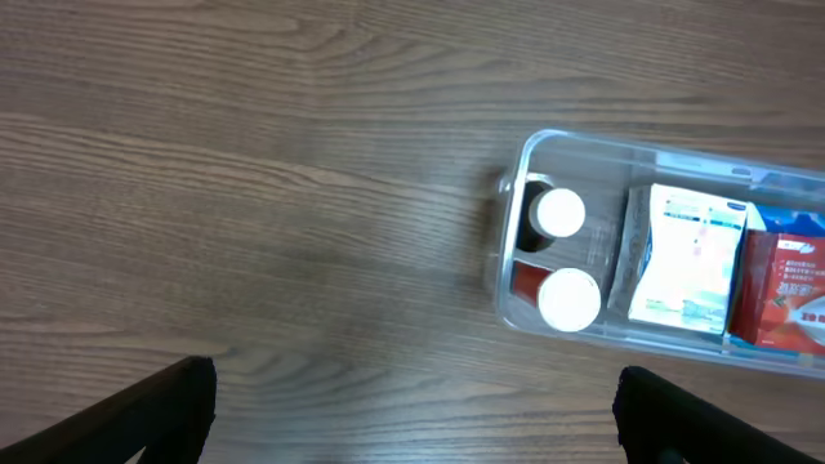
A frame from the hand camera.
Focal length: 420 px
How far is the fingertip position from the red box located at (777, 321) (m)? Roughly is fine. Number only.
0.35
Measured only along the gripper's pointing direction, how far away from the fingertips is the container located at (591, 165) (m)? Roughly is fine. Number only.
0.29
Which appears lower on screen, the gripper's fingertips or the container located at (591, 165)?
the gripper's fingertips
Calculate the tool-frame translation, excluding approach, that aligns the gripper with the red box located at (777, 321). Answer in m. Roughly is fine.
0.27 to the right, 0.12 down
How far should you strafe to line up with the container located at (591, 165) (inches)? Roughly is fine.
6 to the right
